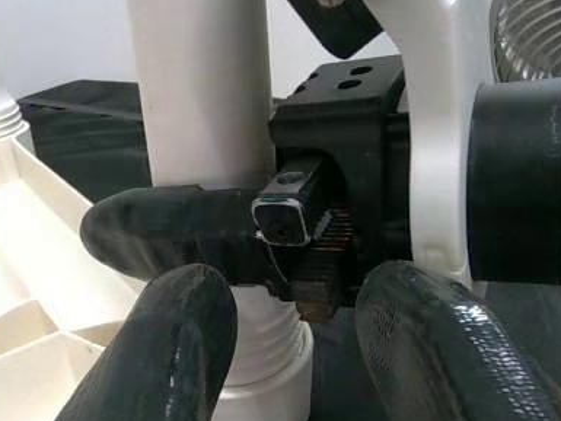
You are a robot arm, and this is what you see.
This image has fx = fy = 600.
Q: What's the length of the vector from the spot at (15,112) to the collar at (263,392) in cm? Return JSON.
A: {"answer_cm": 36.6}
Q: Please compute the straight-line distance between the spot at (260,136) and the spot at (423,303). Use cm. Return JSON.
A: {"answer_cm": 10.3}
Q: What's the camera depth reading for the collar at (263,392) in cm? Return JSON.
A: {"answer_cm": 19.1}
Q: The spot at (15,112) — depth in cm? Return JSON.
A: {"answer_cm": 46.3}
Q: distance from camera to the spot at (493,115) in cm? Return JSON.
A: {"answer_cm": 12.7}
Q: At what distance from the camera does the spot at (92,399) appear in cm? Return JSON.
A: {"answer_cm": 6.2}
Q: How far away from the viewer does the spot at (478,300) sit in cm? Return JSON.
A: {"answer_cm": 7.8}
